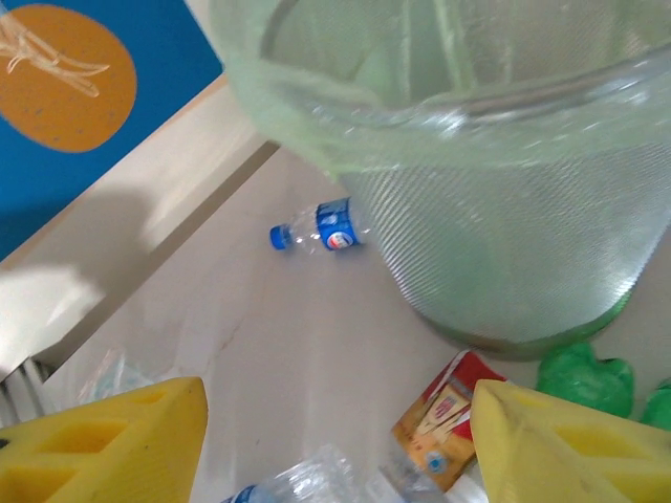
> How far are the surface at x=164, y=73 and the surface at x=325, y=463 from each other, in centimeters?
53.0 cm.
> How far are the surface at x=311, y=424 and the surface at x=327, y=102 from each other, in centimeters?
31.1 cm.
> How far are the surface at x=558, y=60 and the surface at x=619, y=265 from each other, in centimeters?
19.6 cm.
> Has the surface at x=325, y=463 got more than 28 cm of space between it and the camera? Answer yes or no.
Yes.
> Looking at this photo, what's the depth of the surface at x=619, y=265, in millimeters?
243 mm.
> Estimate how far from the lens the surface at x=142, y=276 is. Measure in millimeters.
623 mm.
